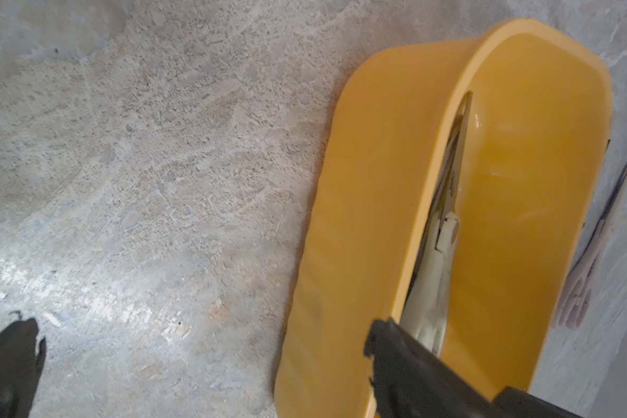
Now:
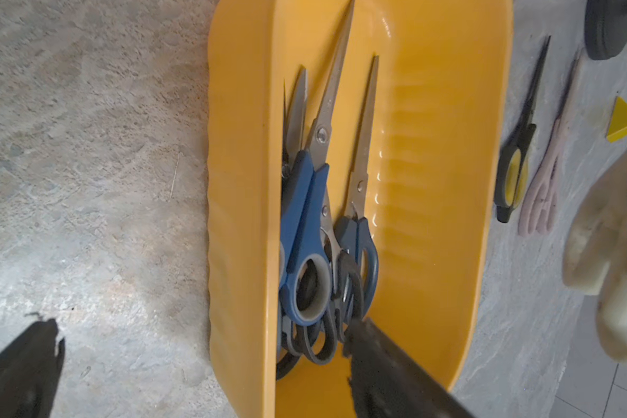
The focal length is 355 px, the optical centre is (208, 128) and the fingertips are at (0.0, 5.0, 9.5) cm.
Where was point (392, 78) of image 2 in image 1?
[474, 164]
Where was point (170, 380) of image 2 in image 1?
[237, 404]
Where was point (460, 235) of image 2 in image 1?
[519, 315]
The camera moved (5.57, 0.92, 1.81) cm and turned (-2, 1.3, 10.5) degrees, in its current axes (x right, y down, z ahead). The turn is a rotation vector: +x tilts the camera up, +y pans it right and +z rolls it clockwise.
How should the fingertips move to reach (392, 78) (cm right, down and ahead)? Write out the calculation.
Match in image 1: (474, 164)
Lens distortion: small
With the camera's turn undone = (474, 164) rotated by (2, -1.3, -10.5) degrees = (462, 104)
Disparity in x = 462 − 392 = 70 px
Pixels from centre = 462 − 208 = 254 px
Depth = (focal length × move right − pixels from centre × move ahead) / disparity = (355 × 5.57 − 254 × 1.81) / 70 = (1977.35 − 459.74) / 70 = 1517.61 / 70 = 21.7 cm
Right of the camera ≈ 11.3 cm
Down from the camera ≈ -2.9 cm
Offset = (right, down, depth) − fingertips = (11.3, -2.9, 21.7) − (0.0, 5.0, 9.5) = (11.3, -7.9, 12.2) cm
If I closed now, would that point be between the fingertips? no
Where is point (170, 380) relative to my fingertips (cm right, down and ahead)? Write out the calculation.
Match in image 1: (237, 404)
Lens distortion: small
With the camera's turn undone = (237, 404) rotated by (2, -1.3, -10.5) degrees = (276, 375)
Disparity in x = 276 − 170 = 106 px
Pixels from centre = 276 − 208 = 68 px
Depth = (focal length × move right − pixels from centre × move ahead) / disparity = (355 × 5.57 − 68 × 1.81) / 106 = (1977.35 − 123.08) / 106 = 1854.27 / 106 = 17.5 cm
Right of the camera ≈ -1.9 cm
Down from the camera ≈ 11.6 cm
Offset = (right, down, depth) − fingertips = (-1.9, 11.6, 17.5) − (0.0, 5.0, 9.5) = (-1.9, 6.6, 8.0) cm
If I closed now, would that point be between the fingertips? no
